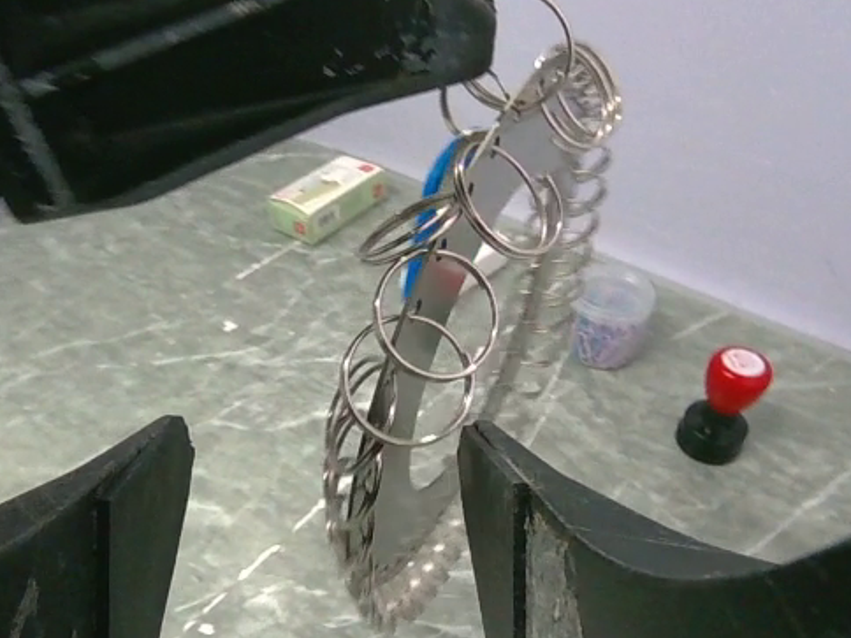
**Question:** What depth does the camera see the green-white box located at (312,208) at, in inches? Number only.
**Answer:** 25.2

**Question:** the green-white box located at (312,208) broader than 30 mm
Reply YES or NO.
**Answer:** YES

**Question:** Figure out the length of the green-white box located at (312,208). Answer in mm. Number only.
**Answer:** 120

